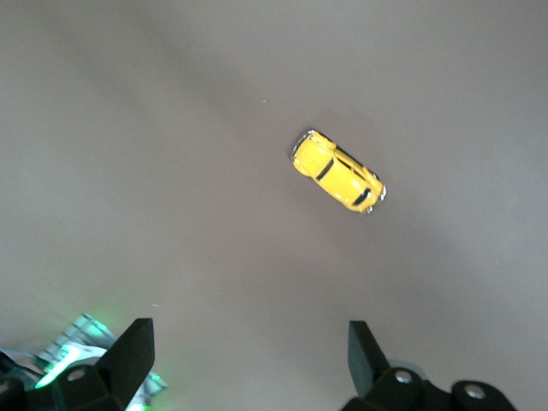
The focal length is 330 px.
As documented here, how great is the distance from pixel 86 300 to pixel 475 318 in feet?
1.902

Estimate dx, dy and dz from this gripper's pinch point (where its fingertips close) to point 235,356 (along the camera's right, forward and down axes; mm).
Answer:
(-52, 352, 174)

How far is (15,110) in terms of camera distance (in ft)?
1.471

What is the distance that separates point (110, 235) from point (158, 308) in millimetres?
135

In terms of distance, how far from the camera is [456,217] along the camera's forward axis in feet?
1.208

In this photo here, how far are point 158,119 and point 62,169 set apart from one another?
17.7 centimetres

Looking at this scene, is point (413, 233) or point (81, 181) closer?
point (413, 233)

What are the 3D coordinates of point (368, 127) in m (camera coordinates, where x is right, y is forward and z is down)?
(0.100, 0.357, -0.086)

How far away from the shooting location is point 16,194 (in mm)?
501

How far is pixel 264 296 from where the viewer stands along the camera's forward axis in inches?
18.27

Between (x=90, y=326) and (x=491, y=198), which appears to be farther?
(x=90, y=326)

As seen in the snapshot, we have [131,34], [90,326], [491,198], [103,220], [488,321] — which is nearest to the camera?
[491,198]

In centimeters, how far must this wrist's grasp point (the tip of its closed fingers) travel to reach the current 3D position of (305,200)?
25.2

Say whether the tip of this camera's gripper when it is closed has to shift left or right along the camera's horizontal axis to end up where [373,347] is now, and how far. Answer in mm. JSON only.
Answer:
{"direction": "right", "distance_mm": 47}

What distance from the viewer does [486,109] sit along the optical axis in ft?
1.067

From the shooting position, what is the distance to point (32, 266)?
549 millimetres

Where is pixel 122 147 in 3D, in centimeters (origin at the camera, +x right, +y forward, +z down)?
(-20.1, 43.2, -7.7)

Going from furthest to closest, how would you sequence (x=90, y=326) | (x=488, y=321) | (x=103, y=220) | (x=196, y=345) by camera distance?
(x=90, y=326), (x=196, y=345), (x=103, y=220), (x=488, y=321)

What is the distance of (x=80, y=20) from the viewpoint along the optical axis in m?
0.385

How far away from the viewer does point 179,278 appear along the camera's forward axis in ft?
1.597

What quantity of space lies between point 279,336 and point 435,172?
0.307 metres

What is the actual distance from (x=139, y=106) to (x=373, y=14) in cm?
28.4

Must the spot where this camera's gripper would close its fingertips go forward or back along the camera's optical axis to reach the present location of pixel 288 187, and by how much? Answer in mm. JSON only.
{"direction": "forward", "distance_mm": 238}

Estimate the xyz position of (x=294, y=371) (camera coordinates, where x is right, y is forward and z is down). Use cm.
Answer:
(2.8, 49.9, 24.9)

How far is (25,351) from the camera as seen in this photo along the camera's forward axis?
0.636 metres

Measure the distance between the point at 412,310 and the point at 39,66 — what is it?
1.859ft

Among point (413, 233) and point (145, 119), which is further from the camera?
point (145, 119)
